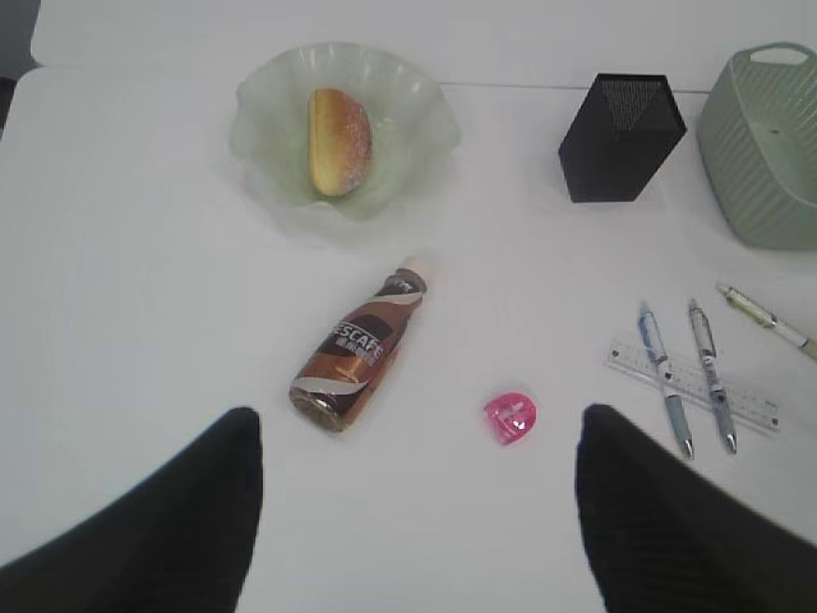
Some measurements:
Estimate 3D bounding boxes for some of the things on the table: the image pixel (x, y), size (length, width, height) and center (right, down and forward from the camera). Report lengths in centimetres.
- pink round object: [509, 416]; [3.9, 3.7, 1.8]; [8.7, 9.3, 53.3] cm
- black box: [624, 128]; [8.3, 7.8, 10.7]; [20.8, -16.5, 63.0] cm

